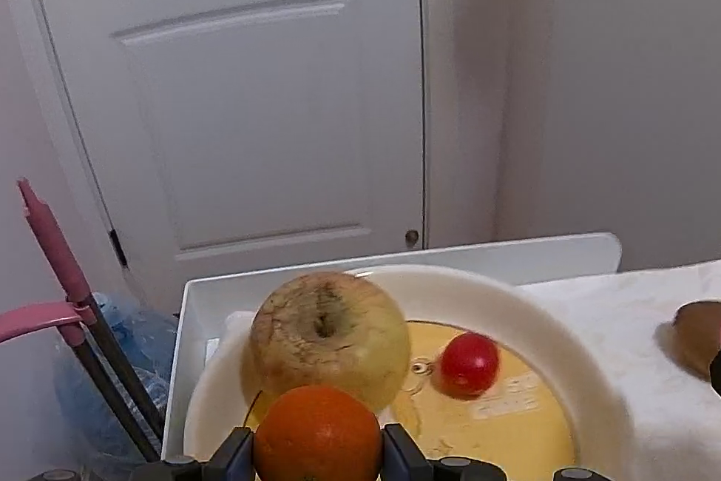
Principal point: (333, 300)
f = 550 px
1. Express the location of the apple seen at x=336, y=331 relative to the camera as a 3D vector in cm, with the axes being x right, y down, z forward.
(0.7, 0.7, 23.1)
